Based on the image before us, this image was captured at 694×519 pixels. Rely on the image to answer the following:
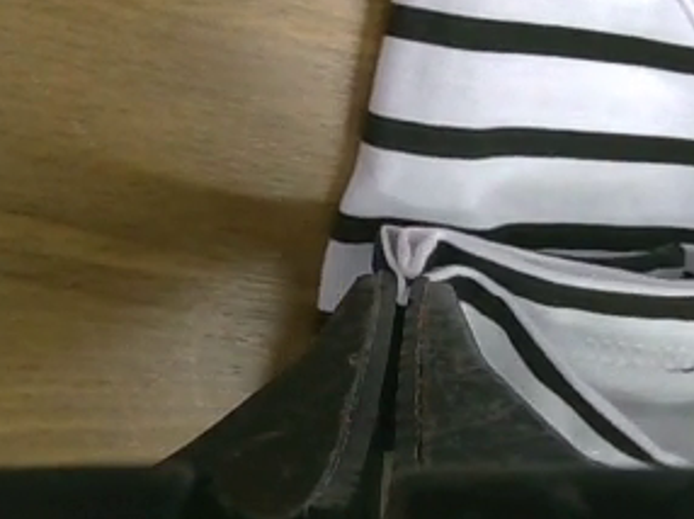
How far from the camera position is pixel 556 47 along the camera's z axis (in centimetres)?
15.6

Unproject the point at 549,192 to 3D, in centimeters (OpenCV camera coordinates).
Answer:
(3.6, -1.2, 16.4)

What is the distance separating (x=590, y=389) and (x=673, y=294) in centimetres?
2.2

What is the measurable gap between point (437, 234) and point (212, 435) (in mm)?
76

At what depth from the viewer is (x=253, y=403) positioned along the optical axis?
96 millimetres

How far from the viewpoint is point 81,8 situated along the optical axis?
0.143m

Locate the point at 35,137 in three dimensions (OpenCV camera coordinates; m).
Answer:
(-0.047, -0.019, 0.147)

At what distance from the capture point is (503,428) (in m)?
0.086

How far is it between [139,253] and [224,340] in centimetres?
2.2

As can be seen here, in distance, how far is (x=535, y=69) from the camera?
0.512 feet

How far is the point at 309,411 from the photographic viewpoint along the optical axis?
0.303 ft

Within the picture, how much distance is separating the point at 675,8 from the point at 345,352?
96 millimetres

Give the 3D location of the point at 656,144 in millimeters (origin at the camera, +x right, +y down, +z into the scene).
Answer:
(57, -21, 168)

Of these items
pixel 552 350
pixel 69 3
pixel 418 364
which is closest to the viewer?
pixel 418 364

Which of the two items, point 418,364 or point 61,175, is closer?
point 418,364

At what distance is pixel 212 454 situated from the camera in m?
0.082

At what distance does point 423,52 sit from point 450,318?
52 mm

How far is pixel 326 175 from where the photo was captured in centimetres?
16.4

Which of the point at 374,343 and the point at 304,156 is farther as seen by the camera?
the point at 304,156

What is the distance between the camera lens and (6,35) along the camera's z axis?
0.141 meters

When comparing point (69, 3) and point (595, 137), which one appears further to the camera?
point (595, 137)

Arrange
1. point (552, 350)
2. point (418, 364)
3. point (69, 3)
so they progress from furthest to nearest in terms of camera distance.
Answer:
point (552, 350), point (69, 3), point (418, 364)

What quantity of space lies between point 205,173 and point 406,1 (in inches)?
1.70
